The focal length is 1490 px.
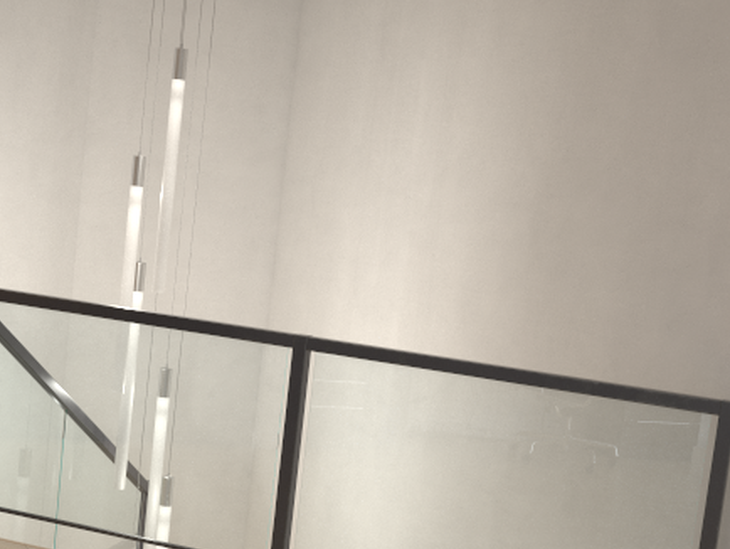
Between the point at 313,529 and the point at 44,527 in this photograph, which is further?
the point at 44,527

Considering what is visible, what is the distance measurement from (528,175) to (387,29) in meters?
1.78

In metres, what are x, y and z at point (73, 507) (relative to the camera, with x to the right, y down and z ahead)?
(-1.16, 0.93, 5.88)

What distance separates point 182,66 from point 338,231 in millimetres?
1735

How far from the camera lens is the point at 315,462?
550 cm

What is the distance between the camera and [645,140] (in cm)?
571

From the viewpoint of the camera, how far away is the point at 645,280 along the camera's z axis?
221 inches

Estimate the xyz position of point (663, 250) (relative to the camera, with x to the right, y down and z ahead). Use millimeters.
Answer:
(1101, -87, 5532)

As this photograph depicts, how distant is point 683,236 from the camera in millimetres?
5428

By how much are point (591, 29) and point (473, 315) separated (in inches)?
55.9

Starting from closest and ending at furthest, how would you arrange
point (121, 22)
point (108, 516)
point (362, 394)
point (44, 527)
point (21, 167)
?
point (362, 394) → point (108, 516) → point (44, 527) → point (21, 167) → point (121, 22)

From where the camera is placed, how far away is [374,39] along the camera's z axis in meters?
8.05

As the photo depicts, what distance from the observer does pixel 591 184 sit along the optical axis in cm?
602

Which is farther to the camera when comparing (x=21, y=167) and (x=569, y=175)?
(x=21, y=167)

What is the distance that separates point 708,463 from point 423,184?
263cm

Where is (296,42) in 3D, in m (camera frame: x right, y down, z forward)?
(-0.41, -1.38, 9.08)

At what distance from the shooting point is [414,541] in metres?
5.37

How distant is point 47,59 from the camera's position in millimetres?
8173

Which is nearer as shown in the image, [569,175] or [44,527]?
[569,175]

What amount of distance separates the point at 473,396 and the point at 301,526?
839 millimetres

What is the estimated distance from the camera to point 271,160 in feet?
29.8

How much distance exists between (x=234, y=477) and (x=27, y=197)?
3.08 metres

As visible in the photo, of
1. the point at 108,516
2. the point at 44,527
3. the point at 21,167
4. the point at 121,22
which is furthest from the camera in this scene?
the point at 121,22
